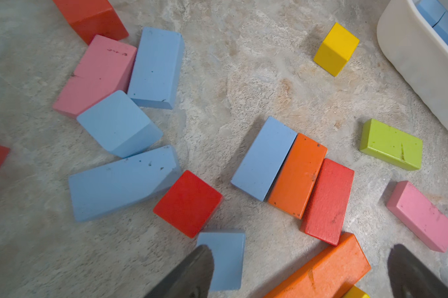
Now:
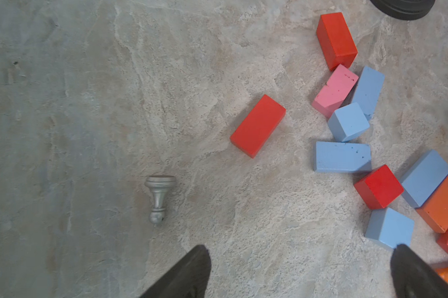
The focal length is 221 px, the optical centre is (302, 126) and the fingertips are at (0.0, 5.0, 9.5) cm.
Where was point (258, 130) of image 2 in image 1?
out of view
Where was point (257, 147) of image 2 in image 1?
out of view
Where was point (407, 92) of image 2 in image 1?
[229, 48]
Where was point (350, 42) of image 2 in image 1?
out of view
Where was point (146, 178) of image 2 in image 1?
out of view
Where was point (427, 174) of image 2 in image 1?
[266, 153]
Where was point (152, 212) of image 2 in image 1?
out of view
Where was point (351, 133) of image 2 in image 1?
[118, 143]
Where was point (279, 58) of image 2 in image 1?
out of view
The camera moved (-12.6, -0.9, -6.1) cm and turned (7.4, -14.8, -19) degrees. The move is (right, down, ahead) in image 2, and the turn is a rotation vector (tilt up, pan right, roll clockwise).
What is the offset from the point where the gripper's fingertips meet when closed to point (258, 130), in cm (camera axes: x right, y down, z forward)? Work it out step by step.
Same point in image 1: out of view, so can't triangulate
Depth by eye ~ 22.4 cm
Right of the camera = (x - centre x) * depth / focal length = (258 - 302) * 22.4 / 221 = -4.5 cm
Down from the camera = (y - centre y) * depth / focal length = (130 - 126) * 22.4 / 221 = 0.4 cm
Offset = (right, down, depth) - fingertips = (-4.5, 0.4, 22.4) - (0.0, 5.0, 9.5) = (-4.5, -4.6, 12.9) cm
Would closing now pinch that exact spot? no
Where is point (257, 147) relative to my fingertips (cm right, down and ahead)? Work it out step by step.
Same point in image 1: out of view, so can't triangulate
Depth by eye ~ 21.9 cm
Right of the camera = (x - centre x) * depth / focal length = (257 - 302) * 21.9 / 221 = -4.5 cm
Down from the camera = (y - centre y) * depth / focal length = (147 - 126) * 21.9 / 221 = 2.1 cm
Offset = (right, down, depth) - fingertips = (-4.5, 2.1, 21.9) - (0.0, 5.0, 9.5) = (-4.5, -2.9, 12.4) cm
Would closing now pinch that exact spot? no
